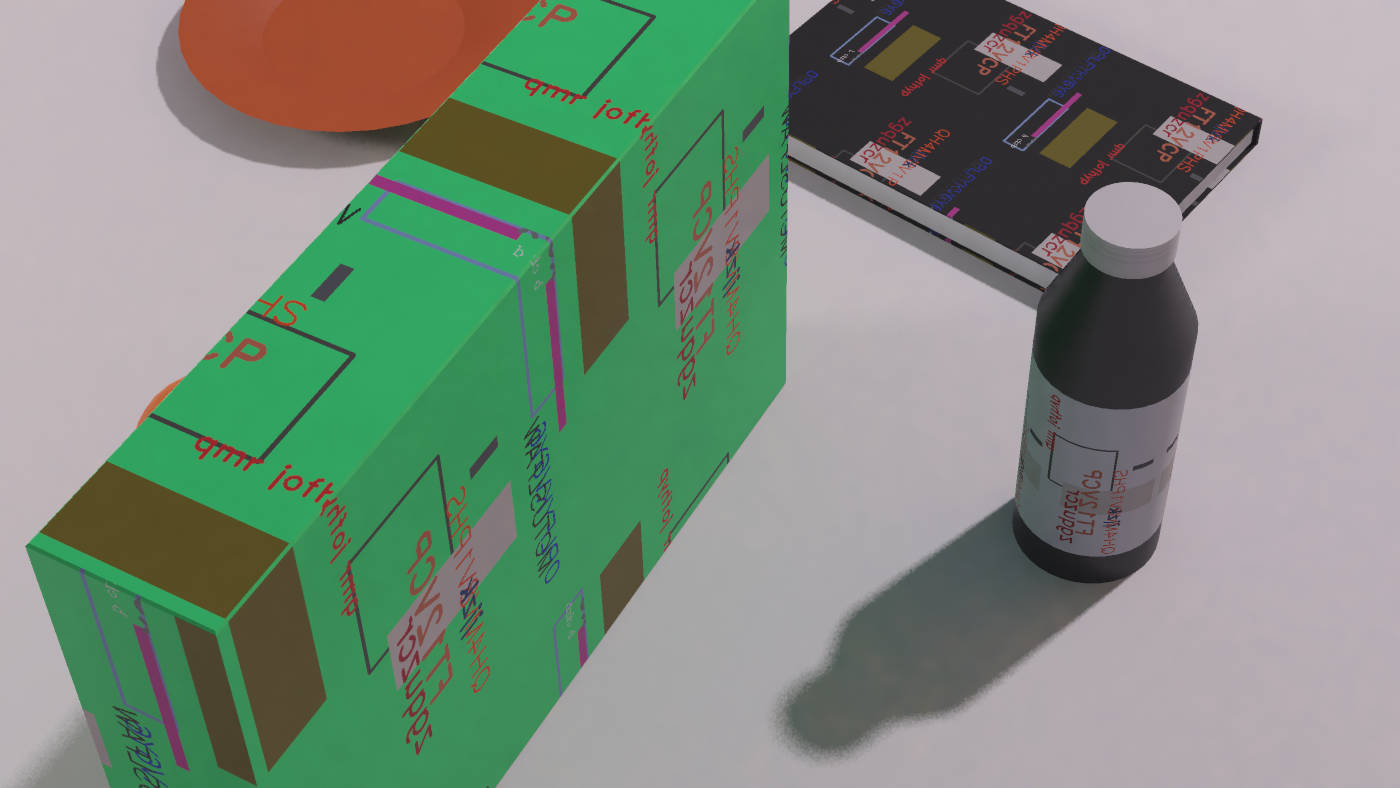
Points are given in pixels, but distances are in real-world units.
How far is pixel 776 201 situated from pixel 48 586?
0.31m

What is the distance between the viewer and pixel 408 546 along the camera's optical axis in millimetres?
668

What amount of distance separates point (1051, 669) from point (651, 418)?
0.525 ft

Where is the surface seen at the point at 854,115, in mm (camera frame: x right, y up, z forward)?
(63, 113, 991)

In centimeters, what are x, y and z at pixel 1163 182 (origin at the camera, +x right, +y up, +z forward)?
(18.3, 8.3, 96.0)

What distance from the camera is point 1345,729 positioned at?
2.626ft

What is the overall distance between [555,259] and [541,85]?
66 millimetres

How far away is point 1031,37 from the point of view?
1.02 meters

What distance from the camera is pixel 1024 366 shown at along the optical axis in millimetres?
914

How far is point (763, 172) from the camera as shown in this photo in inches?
31.91

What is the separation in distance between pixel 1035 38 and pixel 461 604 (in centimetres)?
42.8

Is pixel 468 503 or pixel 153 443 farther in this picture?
pixel 468 503

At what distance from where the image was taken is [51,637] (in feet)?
2.74

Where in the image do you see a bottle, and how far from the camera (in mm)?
(1106,392), 772 mm

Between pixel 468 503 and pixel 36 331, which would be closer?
pixel 468 503

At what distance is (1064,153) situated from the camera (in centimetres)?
97.3

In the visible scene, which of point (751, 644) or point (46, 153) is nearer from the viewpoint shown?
point (751, 644)

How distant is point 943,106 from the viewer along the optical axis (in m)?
0.99
